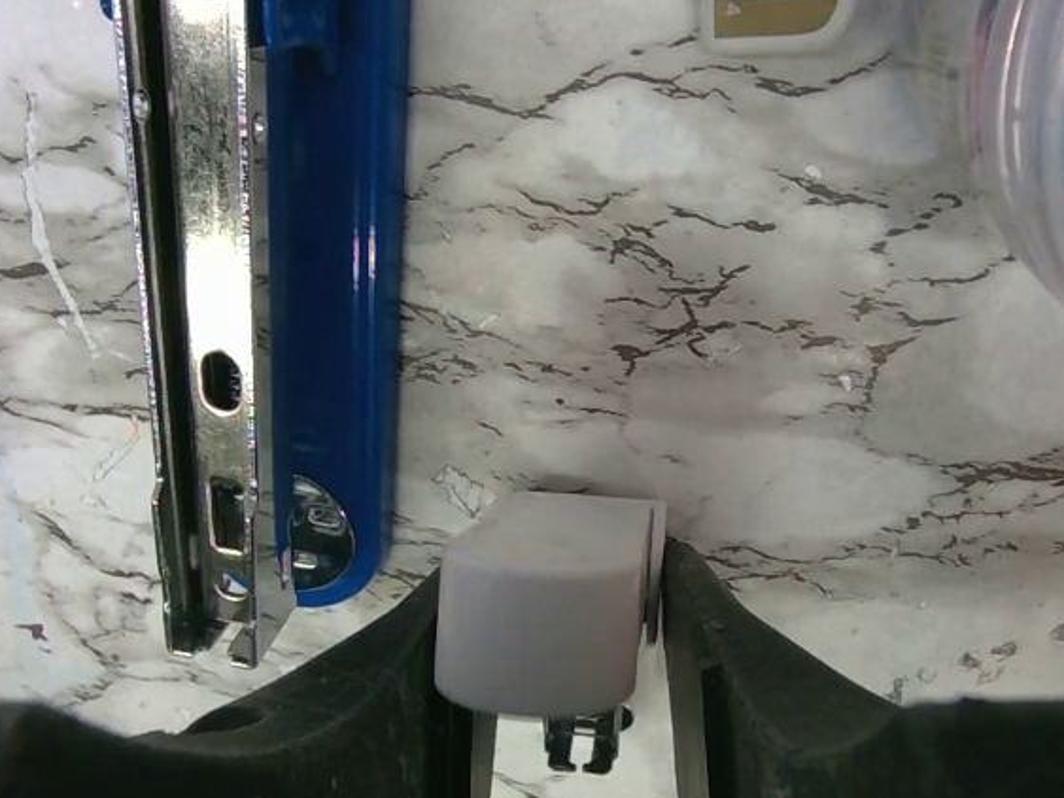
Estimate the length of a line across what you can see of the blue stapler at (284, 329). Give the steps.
Actual span ~ 3.8 cm
Opposite edges: (146, 329), (397, 329)
Apparent span = 397 - 146 = 251 px
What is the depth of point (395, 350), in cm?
14.2
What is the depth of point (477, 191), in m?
0.128
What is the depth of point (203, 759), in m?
0.043
